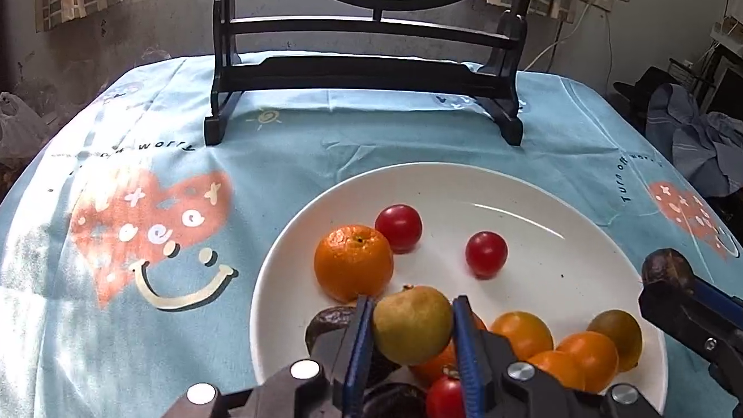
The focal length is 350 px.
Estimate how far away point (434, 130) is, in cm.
37.8
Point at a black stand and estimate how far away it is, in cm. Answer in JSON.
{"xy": [491, 85], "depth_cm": 42.1}
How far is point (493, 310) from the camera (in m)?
0.22
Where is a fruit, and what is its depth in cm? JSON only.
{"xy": [353, 261], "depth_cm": 18.3}
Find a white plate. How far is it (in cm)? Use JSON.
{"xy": [563, 272], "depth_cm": 24.9}
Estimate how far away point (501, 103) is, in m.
0.42
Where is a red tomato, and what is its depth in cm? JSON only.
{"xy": [397, 223], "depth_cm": 22.5}
